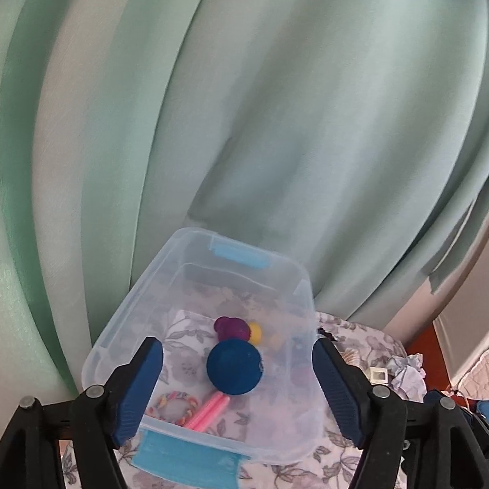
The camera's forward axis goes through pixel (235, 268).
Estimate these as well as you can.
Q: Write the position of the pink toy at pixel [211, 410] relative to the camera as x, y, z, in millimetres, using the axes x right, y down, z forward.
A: [-35, 189, 316]
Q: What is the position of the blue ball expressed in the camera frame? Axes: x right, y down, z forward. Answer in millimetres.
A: [-4, 115, 326]
